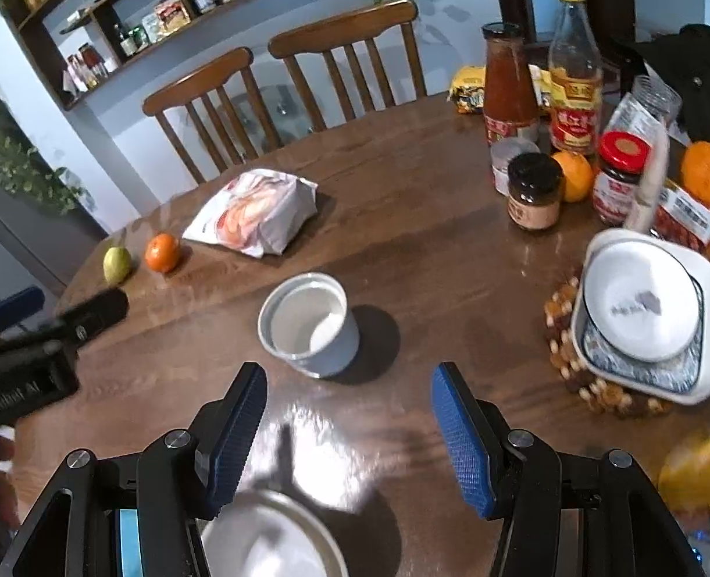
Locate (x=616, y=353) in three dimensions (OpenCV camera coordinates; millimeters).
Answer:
(197, 51, 215)

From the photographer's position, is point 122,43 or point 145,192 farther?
point 145,192

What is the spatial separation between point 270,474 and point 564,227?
0.397 m

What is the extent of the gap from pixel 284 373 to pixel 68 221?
4.890ft

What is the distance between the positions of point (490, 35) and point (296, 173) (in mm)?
371

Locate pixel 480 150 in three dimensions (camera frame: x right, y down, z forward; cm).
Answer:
(18.0, -19.6, 46.4)

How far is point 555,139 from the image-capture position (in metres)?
0.364

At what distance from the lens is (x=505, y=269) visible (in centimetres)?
34.5

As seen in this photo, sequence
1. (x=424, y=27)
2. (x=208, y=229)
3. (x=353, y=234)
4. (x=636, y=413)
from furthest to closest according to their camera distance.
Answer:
1. (x=424, y=27)
2. (x=208, y=229)
3. (x=353, y=234)
4. (x=636, y=413)

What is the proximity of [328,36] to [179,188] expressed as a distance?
1025 millimetres

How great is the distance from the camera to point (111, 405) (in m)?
0.394

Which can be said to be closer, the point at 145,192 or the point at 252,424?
the point at 252,424

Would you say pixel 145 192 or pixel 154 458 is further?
pixel 145 192

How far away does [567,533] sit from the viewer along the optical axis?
0.619 feet

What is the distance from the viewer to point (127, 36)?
2.752 ft

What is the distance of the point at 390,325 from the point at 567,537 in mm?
257

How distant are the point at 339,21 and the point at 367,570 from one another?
1145 mm

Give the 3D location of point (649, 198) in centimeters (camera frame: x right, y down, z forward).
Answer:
(26.0, -7.6, 22.9)

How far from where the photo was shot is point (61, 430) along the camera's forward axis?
0.393 m

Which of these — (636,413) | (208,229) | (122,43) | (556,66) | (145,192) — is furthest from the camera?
(145,192)

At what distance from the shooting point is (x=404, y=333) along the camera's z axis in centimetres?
34.0

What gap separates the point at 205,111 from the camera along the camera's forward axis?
3.874ft

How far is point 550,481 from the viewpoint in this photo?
62mm
